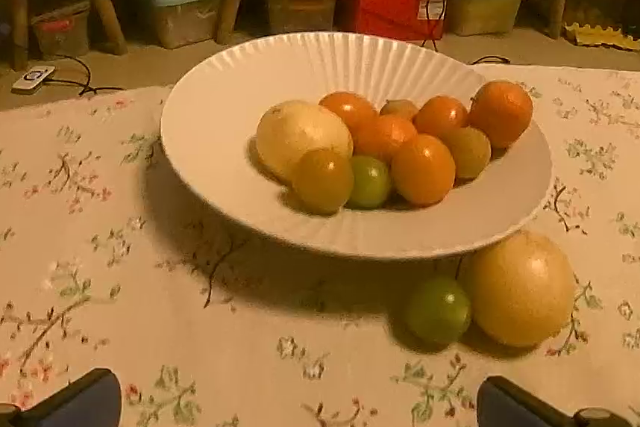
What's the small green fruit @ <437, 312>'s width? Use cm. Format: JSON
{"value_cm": 3}
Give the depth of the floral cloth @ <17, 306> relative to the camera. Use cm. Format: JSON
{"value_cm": 23}
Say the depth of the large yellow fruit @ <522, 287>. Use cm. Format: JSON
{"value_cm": 22}
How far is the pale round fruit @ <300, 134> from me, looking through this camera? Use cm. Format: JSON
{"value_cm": 27}
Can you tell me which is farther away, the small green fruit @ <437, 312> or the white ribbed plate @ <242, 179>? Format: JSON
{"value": "white ribbed plate"}
